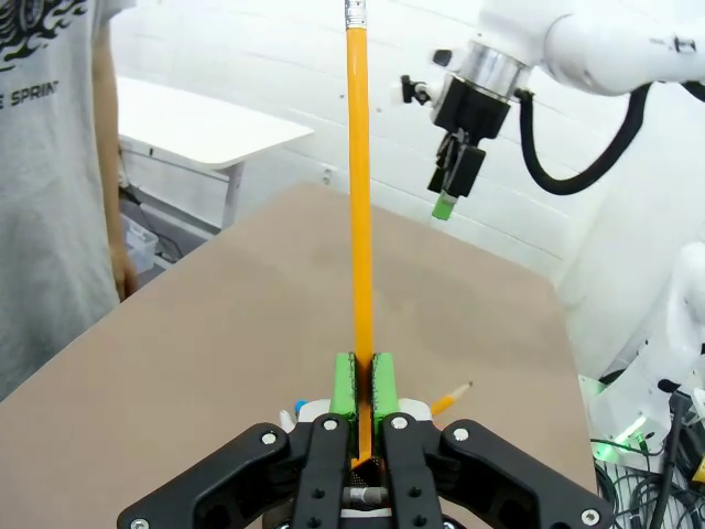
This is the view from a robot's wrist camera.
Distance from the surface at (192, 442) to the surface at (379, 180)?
1533mm

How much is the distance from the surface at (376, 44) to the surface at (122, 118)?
1041mm

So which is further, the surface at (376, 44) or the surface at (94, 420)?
the surface at (376, 44)

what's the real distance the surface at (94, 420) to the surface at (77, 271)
201mm

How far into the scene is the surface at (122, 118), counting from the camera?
918mm

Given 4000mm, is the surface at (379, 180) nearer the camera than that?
yes

